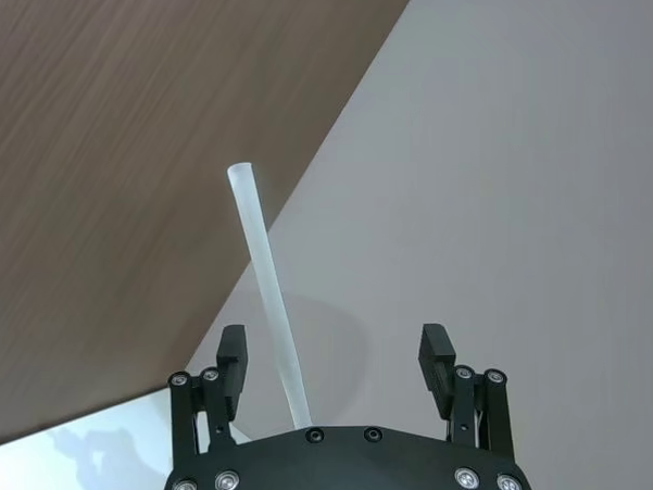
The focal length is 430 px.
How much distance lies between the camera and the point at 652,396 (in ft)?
1.843

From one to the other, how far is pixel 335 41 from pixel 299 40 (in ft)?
0.311

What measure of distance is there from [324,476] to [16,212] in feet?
0.977

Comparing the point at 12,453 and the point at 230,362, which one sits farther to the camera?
the point at 12,453

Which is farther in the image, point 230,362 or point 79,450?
point 79,450

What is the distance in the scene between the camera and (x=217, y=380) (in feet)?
0.477

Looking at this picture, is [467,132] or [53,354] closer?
[53,354]

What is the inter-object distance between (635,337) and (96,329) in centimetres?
67.4

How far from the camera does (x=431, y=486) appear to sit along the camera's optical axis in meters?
0.109

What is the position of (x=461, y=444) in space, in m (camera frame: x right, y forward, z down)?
(0.038, 0.121, 0.057)

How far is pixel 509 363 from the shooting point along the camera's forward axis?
616mm

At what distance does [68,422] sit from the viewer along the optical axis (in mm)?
504

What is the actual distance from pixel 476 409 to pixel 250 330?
60.5 cm

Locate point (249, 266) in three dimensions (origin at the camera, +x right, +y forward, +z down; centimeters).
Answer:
(-13.3, 73.3, 3.8)

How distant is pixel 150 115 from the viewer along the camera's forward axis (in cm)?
35.8

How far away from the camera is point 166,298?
55.3cm

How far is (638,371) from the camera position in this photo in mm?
568
